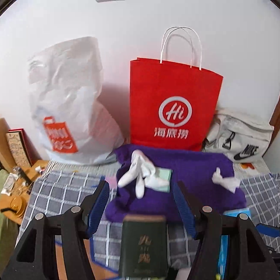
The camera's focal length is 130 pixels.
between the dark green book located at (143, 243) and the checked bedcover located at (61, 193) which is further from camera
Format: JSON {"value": "checked bedcover"}
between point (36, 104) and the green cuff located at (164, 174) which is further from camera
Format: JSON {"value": "green cuff located at (164, 174)"}
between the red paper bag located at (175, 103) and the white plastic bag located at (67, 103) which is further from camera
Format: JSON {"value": "red paper bag"}
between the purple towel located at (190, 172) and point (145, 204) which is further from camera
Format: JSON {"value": "purple towel located at (190, 172)"}
